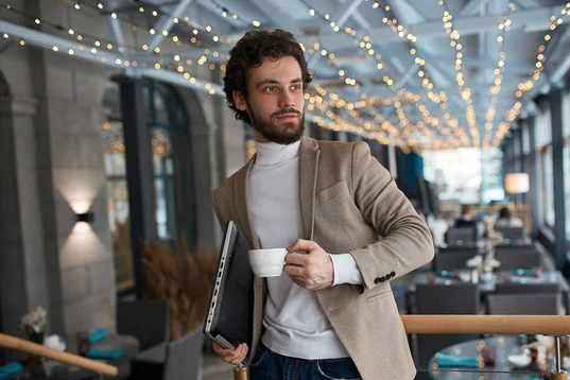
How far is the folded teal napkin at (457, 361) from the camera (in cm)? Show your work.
Edge pixels: (435, 359), (478, 362)
Physical span ≈ 22.6 cm
Span in pixels = √((478 − 435)² + (362 − 359)²) = 43 px
Focal length ≈ 630 px
Depth = focal length × physical span ÷ span in pixels = 630 × 22.6 ÷ 43 = 331.1 cm
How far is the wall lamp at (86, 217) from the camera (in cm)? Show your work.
Edge pixels: (75, 217), (94, 217)
Physical span ≈ 20.0 cm
Span in pixels = 94 − 75 = 19 px
Depth = focal length × physical span ÷ span in pixels = 630 × 20.0 ÷ 19 = 663.2 cm
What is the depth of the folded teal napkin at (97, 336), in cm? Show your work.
Edge pixels: (87, 340), (106, 330)
Physical span ≈ 14.9 cm
Span in pixels = √((106 − 87)² + (340 − 330)²) = 21 px
Depth = focal length × physical span ÷ span in pixels = 630 × 14.9 ÷ 21 = 447.0 cm
